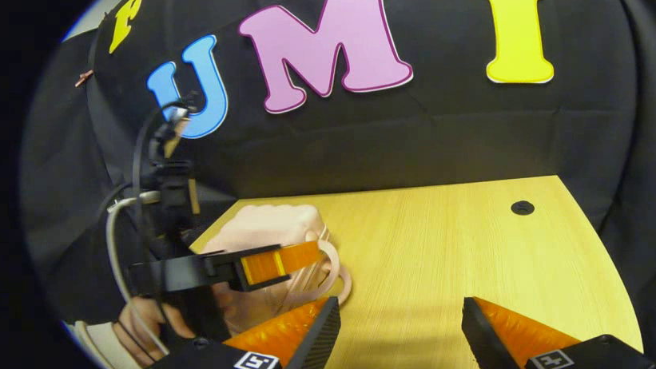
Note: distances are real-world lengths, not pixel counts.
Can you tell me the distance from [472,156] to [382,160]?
0.227 meters

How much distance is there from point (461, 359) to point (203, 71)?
0.878 meters

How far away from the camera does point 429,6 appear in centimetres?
36.4

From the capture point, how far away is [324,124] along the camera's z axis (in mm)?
607

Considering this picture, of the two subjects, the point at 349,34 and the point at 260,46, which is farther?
the point at 260,46

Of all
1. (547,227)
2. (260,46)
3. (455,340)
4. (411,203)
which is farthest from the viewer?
(411,203)

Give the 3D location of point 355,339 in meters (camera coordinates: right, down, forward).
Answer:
(0.028, 0.276, 0.336)

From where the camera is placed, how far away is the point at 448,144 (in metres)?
0.548

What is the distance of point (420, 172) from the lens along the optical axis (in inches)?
24.58

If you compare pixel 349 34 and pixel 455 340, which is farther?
pixel 349 34

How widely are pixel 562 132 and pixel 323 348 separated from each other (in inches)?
26.78

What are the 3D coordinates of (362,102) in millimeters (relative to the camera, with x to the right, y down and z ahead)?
(69, -206, 541)

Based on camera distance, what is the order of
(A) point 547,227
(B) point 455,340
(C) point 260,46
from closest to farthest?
(B) point 455,340, (A) point 547,227, (C) point 260,46

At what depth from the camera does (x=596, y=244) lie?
269mm

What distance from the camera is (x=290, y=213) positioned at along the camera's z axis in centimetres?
50.3

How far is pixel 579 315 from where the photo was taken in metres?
0.187

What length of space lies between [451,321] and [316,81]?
0.585 metres

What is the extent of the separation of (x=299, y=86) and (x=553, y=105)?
23.26 inches

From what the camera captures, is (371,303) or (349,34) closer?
(371,303)

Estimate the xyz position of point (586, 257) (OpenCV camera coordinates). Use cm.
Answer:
(44.4, 15.1, 26.2)

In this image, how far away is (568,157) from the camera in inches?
17.26

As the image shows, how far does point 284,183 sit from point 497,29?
2.424 ft

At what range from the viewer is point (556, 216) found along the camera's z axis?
385 millimetres
